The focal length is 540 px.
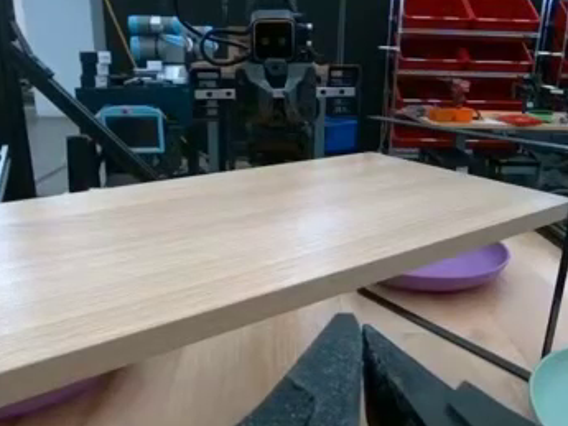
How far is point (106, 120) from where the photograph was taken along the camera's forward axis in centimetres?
264.9

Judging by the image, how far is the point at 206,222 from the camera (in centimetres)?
29.3

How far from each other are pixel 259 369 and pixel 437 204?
0.617 ft

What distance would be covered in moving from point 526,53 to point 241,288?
4.23 meters

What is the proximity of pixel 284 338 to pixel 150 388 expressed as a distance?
122 millimetres

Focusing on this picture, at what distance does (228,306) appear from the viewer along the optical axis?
19.7 centimetres

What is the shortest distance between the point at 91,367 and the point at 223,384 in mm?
234

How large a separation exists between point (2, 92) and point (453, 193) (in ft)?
1.98

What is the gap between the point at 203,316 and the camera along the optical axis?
192 millimetres

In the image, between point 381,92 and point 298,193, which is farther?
point 381,92

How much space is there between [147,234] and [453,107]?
3.30m

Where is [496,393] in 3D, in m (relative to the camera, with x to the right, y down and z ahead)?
(0.155, 0.132, 0.377)

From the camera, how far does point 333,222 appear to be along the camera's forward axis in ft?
0.96

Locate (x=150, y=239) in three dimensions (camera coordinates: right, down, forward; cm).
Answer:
(-6.6, 1.3, 26.6)

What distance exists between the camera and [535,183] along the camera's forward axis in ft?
9.59

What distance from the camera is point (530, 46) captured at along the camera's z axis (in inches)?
152.42

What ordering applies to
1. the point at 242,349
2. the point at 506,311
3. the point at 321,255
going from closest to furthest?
1. the point at 321,255
2. the point at 242,349
3. the point at 506,311

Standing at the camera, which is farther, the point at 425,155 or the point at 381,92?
the point at 381,92

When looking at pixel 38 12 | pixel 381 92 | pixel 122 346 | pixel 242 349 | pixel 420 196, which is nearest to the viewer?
pixel 122 346

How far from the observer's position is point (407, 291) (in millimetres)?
545

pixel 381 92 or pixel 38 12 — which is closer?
pixel 38 12

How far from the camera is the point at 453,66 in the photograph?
4053 mm

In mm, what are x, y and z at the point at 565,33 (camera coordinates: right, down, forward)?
(1968, -1251, 3716)
